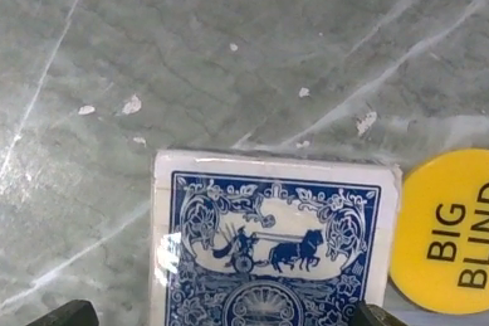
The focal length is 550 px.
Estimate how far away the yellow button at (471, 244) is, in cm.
16.1
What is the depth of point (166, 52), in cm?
15.2
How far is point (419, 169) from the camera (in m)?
0.156
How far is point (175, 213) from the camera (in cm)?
14.5
